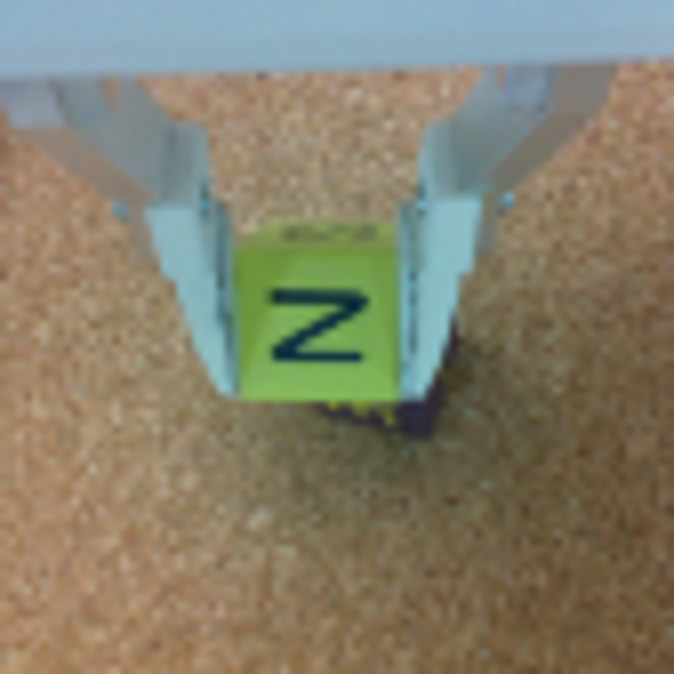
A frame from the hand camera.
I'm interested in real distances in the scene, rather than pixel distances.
> For the log: distance between point <613, 108> and point <92, 589>?
roughly 21.8 cm
> Find the depth of point <605, 300>.
Looks like 24.8 cm.
> Need the closer of point <613, 108> and point <308, 541> to the camera.
point <308, 541>
